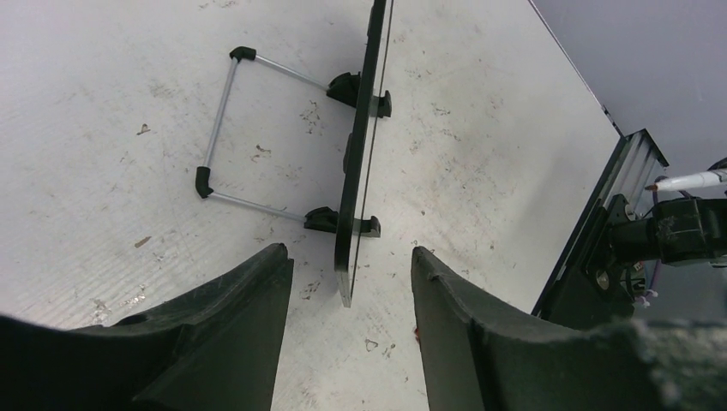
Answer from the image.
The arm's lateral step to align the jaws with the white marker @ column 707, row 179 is 21.4 centimeters right.
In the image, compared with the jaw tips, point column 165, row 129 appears higher.
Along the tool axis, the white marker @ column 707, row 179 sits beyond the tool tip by 7.6 centimeters.
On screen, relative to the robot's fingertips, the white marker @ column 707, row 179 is higher.
